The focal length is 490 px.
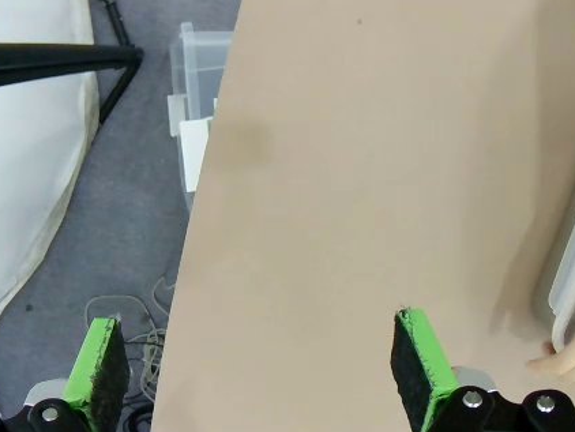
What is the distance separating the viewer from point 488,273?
0.369 meters

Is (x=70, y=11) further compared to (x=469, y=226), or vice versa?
(x=70, y=11)

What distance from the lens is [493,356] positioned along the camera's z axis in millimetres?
397

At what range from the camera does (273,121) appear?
0.322 m

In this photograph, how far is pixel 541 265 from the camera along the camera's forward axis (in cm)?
37.1

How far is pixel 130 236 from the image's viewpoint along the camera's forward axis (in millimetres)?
1187

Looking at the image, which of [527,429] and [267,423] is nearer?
[527,429]

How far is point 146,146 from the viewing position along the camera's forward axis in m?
1.121

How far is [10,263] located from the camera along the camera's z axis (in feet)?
3.345

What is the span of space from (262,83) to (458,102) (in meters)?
0.136

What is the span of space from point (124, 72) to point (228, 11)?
26.9 centimetres

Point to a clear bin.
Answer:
(195, 78)

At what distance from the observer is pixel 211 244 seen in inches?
13.70

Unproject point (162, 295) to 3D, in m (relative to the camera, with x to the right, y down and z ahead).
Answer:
(-0.322, 0.206, 1.243)

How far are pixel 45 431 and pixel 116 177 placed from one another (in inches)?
44.16

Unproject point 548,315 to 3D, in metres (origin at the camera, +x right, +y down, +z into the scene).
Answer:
(0.211, 0.082, 0.358)

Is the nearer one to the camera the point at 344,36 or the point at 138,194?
the point at 344,36
